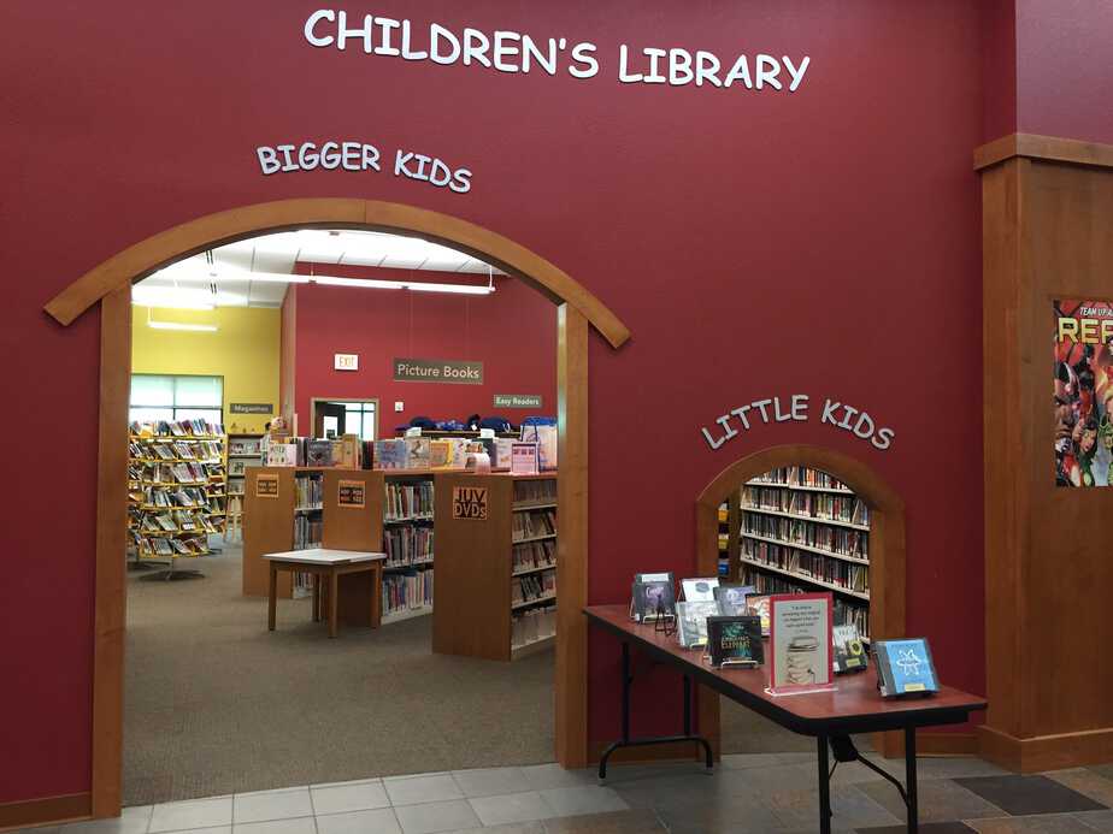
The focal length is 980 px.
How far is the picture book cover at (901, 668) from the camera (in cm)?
354.3
